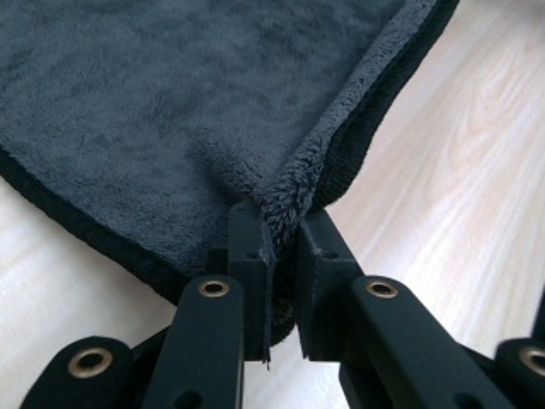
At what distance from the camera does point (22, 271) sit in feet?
0.47

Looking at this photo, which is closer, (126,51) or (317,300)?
(317,300)

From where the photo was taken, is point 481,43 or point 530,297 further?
point 481,43

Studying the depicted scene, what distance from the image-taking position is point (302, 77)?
0.24m

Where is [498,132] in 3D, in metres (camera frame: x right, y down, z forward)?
(0.155, -0.050, 0.268)

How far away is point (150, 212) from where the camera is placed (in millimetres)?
160

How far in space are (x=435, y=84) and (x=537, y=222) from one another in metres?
0.12

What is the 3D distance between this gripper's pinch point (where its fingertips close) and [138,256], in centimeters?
6.4

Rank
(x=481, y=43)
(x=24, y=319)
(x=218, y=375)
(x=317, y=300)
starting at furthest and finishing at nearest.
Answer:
(x=481, y=43), (x=24, y=319), (x=317, y=300), (x=218, y=375)

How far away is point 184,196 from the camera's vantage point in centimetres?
16.8

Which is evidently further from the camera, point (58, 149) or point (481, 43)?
point (481, 43)

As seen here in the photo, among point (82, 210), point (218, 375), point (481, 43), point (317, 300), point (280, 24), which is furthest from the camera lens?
point (481, 43)

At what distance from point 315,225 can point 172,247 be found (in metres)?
0.08

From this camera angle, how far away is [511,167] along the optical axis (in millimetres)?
249

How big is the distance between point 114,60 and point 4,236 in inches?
4.68

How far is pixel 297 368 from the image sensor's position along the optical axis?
0.487 ft

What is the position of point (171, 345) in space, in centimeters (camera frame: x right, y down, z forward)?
(-1.6, 2.2, 5.6)

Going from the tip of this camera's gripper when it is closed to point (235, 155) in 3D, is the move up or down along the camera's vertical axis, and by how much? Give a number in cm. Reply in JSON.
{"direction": "up", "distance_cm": 3.2}

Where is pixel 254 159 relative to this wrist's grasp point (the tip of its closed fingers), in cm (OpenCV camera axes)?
(-0.9, -3.0, 7.2)

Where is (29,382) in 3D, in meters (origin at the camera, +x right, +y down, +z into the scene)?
(-0.086, 0.063, 0.123)

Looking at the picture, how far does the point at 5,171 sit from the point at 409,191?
209 millimetres

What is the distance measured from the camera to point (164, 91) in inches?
8.07

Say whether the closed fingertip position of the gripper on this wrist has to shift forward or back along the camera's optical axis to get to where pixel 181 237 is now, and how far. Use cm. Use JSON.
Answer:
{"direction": "forward", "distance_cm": 4.1}

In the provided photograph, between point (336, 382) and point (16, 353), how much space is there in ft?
0.40

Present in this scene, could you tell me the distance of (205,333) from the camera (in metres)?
0.06

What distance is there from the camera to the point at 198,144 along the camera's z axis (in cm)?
18.7

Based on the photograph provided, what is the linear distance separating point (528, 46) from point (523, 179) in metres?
0.18
